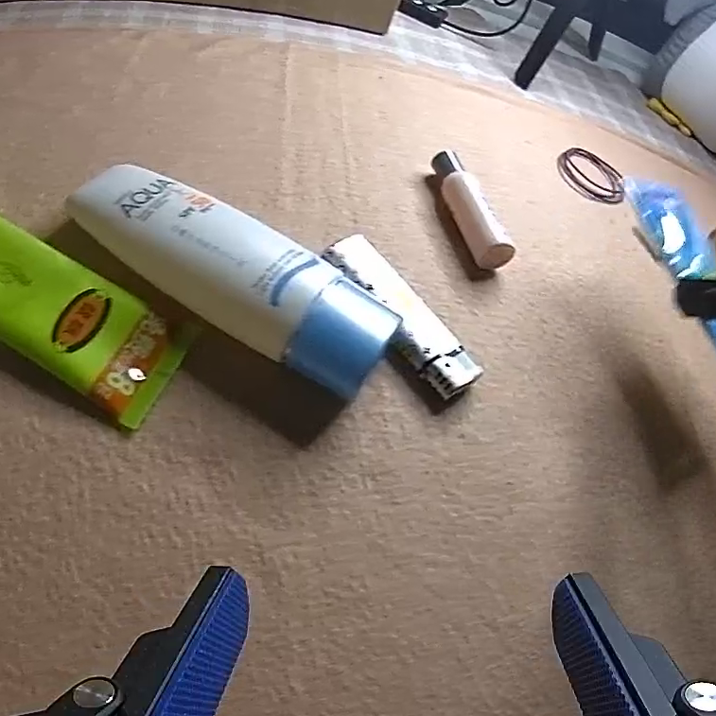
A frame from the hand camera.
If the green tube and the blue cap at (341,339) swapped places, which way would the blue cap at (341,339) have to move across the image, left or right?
left
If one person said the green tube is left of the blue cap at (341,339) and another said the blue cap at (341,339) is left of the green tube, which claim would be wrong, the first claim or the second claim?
the second claim
